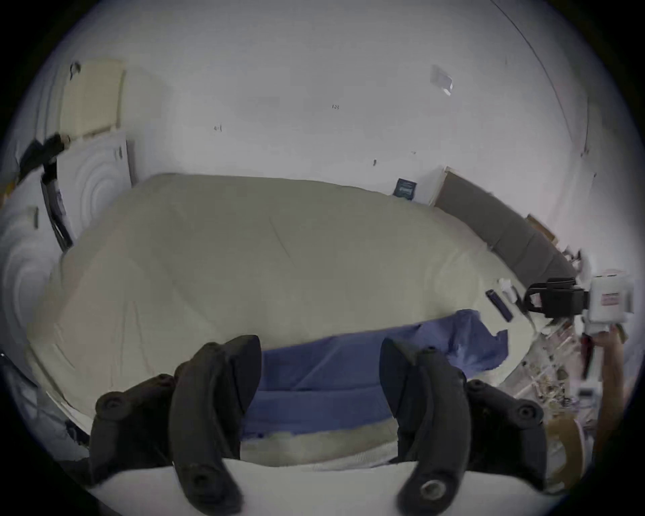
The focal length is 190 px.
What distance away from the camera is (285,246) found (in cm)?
50.9

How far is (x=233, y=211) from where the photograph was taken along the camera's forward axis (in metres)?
0.612

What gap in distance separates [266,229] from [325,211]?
27.5 cm

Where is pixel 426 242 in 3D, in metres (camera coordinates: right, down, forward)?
(0.422, -0.068, 0.706)

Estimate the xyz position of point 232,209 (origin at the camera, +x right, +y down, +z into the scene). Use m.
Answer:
(-0.324, -0.175, 0.618)

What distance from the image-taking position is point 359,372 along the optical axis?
27.8cm

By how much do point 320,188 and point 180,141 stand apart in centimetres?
91.5

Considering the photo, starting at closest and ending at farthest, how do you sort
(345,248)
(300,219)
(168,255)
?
1. (168,255)
2. (345,248)
3. (300,219)

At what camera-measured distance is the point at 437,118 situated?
0.927 m

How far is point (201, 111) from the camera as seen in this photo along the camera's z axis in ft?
2.333

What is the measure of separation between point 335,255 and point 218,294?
0.310 meters

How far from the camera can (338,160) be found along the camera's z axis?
107.2 centimetres

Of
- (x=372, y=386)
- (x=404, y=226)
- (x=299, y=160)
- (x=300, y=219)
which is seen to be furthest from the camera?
(x=299, y=160)

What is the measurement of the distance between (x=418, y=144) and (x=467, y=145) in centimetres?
52.3

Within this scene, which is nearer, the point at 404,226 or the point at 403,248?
the point at 403,248

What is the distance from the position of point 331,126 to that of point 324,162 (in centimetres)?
22.3

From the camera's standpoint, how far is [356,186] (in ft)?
3.943

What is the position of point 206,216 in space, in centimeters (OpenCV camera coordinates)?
(-38.7, -14.0, 54.9)

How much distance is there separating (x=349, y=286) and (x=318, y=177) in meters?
0.895

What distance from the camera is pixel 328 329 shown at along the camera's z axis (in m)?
0.336

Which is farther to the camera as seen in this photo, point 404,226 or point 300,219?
point 404,226

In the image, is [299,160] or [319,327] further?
[299,160]

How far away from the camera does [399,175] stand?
118.9 centimetres
